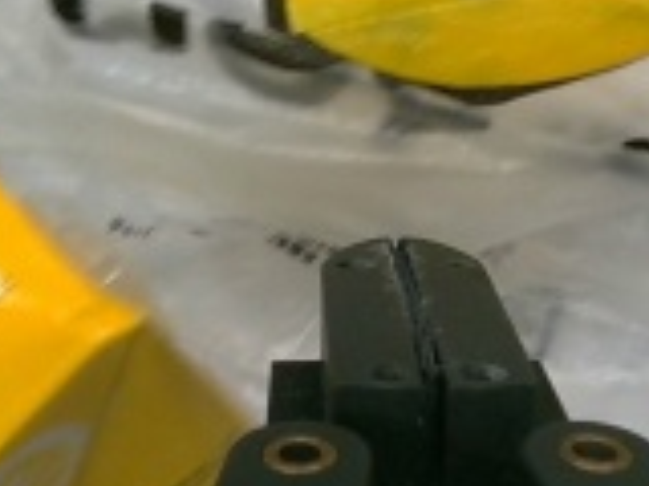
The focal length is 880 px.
Can you see whether the point at <66, 386> or the point at <541, 232> is farther from the camera? The point at <541, 232>.
What's the range from the camera to the point at <476, 200>? I need it in m. 0.199 m.
Okay, the point at <411, 390> versus the point at <427, 123>: which one's closer to the camera? The point at <411, 390>.
Say how far the point at <66, 386> is from the point at <594, 135>. I need it in m. 0.147 m.
I want to know how far the point at <277, 346> is from the camera. I need it in m. 0.191 m.
Would you say the point at <594, 135> sits under 0.1 m away from the camera? No.
how far between the point at <541, 232> and the point at <277, 346>
I need it in m. 0.063 m.
